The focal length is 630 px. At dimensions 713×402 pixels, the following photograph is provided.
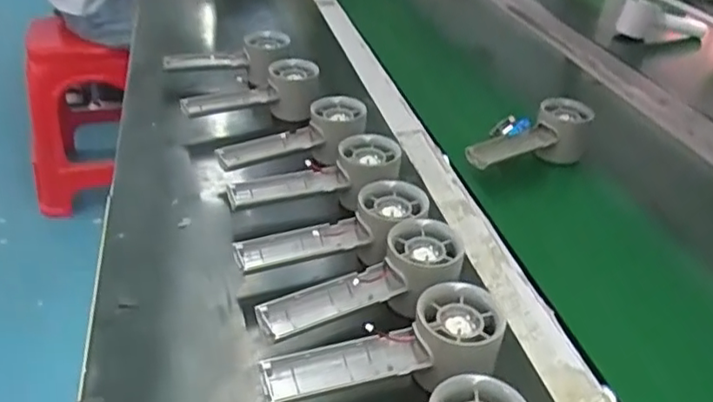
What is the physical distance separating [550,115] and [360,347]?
403 millimetres

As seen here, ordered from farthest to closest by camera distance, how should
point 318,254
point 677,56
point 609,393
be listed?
point 677,56 → point 318,254 → point 609,393

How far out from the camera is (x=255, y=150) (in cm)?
60.3

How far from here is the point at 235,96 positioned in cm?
68.4

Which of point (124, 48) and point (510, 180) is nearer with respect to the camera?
point (510, 180)

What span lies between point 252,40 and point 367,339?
46.6cm

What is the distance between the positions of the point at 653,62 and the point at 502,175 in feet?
1.721

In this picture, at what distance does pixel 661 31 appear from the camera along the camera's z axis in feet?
3.469

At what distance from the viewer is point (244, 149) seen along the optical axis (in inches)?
23.64

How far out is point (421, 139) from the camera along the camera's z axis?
702 mm

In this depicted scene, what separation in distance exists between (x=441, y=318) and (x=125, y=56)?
3.978ft

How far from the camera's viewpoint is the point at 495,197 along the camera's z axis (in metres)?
0.762

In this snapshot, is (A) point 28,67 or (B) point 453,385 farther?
(A) point 28,67

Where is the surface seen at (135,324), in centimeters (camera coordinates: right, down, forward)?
(-15.9, 8.8, 45.0)

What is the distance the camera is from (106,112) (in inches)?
70.60

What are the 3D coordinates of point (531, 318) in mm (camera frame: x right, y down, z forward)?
(135, 90, 484)

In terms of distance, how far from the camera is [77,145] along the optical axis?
2.082 meters

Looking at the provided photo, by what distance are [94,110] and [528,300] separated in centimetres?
164.1

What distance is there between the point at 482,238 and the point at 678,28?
2.413ft

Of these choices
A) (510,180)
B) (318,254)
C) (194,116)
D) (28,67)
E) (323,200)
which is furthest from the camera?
(28,67)

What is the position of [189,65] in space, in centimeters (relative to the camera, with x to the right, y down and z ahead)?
(-19.4, -15.7, 73.0)

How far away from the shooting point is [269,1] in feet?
3.587

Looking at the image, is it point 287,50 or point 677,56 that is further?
point 677,56
